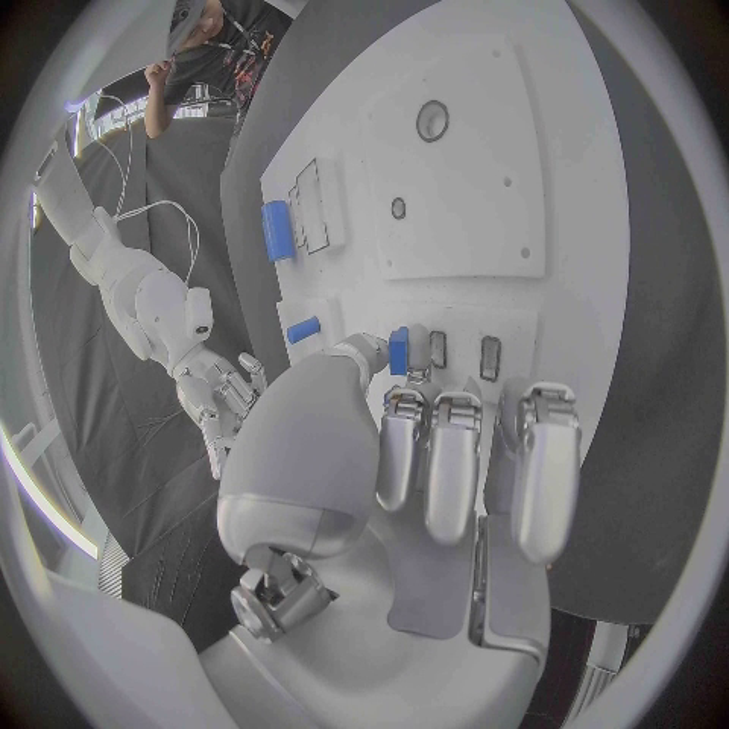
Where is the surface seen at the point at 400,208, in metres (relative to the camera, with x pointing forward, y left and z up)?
(0.117, -0.021, 0.083)

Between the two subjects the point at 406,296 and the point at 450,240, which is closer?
the point at 450,240

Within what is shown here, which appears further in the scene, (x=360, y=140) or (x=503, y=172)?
(x=360, y=140)

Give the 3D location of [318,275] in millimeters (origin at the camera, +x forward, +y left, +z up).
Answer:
(212, 55, 81)

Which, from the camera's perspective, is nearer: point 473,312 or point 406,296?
point 473,312

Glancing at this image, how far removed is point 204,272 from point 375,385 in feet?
3.237

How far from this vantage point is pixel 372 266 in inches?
6.18

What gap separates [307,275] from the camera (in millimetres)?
226

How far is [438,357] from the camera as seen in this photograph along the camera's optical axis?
5.29 inches

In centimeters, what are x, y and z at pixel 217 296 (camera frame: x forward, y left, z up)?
(78.8, 70.9, 26.5)

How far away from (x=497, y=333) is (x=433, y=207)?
0.069 m

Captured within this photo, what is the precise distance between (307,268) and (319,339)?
70mm

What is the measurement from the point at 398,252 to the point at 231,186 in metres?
0.509

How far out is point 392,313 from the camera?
0.153m

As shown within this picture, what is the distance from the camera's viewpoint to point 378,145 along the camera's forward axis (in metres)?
0.108

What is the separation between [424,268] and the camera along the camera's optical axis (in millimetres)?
121

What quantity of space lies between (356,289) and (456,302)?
0.092 meters

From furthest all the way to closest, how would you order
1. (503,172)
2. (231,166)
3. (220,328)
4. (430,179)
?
(220,328) > (231,166) > (430,179) > (503,172)

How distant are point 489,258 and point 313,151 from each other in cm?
18.5

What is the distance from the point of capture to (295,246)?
0.735ft

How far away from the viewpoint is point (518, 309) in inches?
3.63

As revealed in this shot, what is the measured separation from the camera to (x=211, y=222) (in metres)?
0.686

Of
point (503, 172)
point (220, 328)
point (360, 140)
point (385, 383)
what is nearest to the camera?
point (503, 172)
